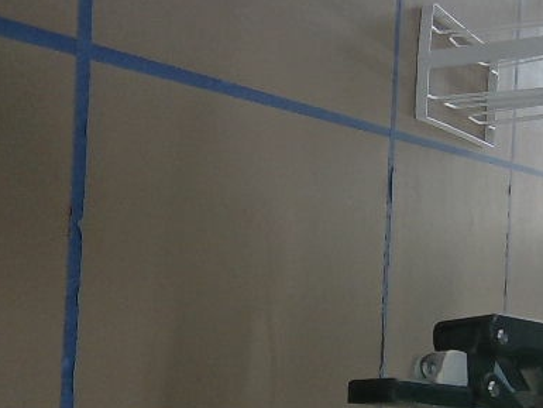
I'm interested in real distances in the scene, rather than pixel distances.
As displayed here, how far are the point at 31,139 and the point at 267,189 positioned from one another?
212 millimetres

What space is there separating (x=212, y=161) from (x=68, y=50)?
135 mm

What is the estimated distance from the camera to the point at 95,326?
15.77 inches

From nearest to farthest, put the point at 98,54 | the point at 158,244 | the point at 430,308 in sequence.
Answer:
the point at 98,54
the point at 158,244
the point at 430,308

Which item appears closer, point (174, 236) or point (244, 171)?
point (174, 236)

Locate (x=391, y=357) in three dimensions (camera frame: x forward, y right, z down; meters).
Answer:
(0.713, 0.132, 0.169)

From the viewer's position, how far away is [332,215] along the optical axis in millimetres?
610

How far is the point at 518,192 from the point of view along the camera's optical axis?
104.7 cm

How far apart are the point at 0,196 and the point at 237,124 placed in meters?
0.199

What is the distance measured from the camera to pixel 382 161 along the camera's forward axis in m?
0.687

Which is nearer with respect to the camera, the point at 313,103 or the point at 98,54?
the point at 98,54

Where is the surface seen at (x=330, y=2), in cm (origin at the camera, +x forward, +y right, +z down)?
(60.1, 5.4, -18.3)

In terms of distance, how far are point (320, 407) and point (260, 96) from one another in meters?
0.290

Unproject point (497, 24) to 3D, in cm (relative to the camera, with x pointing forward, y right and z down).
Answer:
(94.5, 32.5, -25.8)

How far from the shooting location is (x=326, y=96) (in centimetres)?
59.9

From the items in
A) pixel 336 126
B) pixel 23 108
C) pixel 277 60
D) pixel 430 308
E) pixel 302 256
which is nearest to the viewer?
pixel 23 108

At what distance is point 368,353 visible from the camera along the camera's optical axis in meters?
0.672

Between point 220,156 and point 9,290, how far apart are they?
187 mm

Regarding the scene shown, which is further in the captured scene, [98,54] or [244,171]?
[244,171]

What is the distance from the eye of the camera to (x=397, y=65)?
0.704m

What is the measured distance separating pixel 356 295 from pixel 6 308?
37.3 centimetres

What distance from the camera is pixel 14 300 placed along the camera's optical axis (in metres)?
0.358

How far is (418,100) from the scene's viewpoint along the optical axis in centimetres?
74.5
